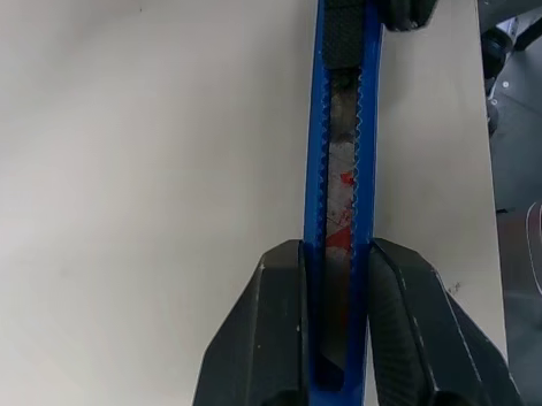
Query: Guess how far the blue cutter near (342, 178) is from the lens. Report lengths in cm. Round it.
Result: Along the camera's viewing axis, the blue cutter near (342, 178) is 10 cm out.
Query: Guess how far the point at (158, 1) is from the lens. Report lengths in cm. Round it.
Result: Along the camera's viewing axis, the point at (158, 1) is 13 cm out.
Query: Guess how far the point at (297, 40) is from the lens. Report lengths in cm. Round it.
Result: Along the camera's viewing axis, the point at (297, 40) is 11 cm out.
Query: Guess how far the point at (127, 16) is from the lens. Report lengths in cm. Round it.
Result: Along the camera's viewing axis, the point at (127, 16) is 13 cm out.
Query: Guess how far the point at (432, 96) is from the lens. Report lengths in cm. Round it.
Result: Along the camera's viewing axis, the point at (432, 96) is 11 cm out.
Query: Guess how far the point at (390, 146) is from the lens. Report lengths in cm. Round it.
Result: Along the camera's viewing axis, the point at (390, 146) is 11 cm out.
